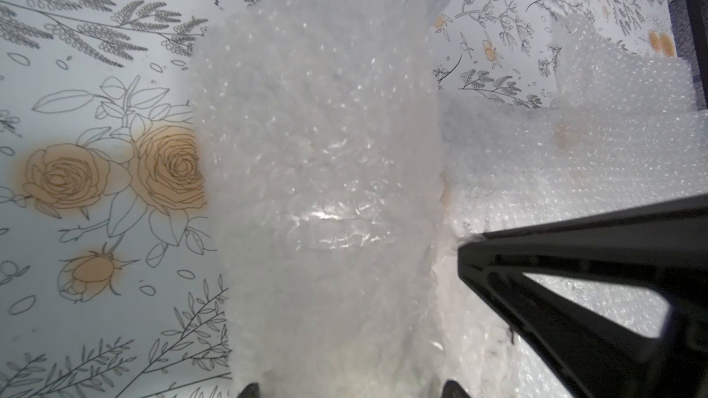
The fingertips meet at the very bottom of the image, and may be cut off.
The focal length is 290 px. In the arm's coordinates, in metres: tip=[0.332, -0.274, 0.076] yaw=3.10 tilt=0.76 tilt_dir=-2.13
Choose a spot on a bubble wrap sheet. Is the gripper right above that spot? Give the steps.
Bubble wrap sheet: at (625, 148)
Going straight down, the gripper lands at: (299, 357)
Offset right in the image ~ 0.325 m
Offset up in the image ~ 0.161 m
Image right, in the arm's axes = (cos(yaw), sin(yaw)) = (cos(3.10), sin(3.10)) = (-0.999, 0.042)
Image up, in the arm's axes = (-sin(yaw), cos(yaw)) = (-0.042, -0.999)
Move = offset right * image right + offset up * image up = 0.325 * (-0.999, 0.042) + 0.161 * (-0.042, -0.999) = (-0.331, -0.147) m
New position = tip + move = (0.332, -0.274) + (-0.331, -0.147) = (0.001, -0.421) m
Length of the move = sqrt((-0.331)**2 + (-0.147)**2) = 0.362 m
Lined up (within 0.02 m)? 0.362 >= 0.02, so no
